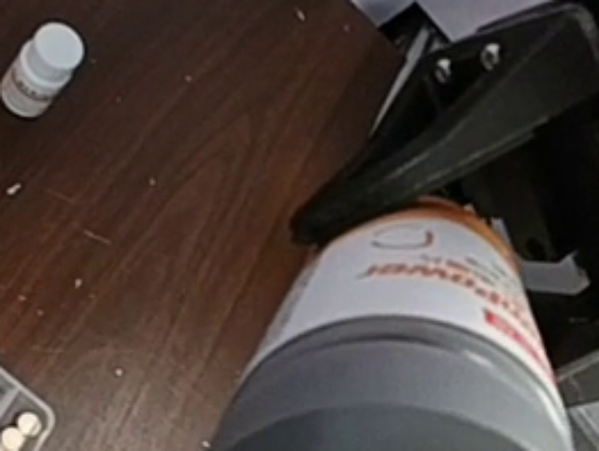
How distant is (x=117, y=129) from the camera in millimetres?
479

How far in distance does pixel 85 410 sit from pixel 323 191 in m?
0.284

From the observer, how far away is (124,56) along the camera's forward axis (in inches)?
19.70

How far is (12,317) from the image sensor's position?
1.301ft

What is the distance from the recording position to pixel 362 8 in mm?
757

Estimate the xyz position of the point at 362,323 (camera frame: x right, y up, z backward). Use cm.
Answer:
(0.8, -1.3, -10.1)

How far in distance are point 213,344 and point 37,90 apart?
0.185m

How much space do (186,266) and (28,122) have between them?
13.1cm

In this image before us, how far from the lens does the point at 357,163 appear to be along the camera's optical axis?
176 mm

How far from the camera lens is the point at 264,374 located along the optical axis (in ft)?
0.324

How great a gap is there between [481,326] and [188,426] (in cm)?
36.4

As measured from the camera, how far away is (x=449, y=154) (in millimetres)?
161

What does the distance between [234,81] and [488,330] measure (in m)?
0.475

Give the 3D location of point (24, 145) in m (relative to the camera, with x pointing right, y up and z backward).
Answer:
(-0.163, 0.044, -0.433)

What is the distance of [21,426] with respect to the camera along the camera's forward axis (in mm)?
374

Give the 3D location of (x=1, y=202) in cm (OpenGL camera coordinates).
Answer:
(-16.8, 1.0, -41.3)

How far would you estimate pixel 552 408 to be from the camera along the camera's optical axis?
0.093 metres

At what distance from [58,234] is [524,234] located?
293 millimetres
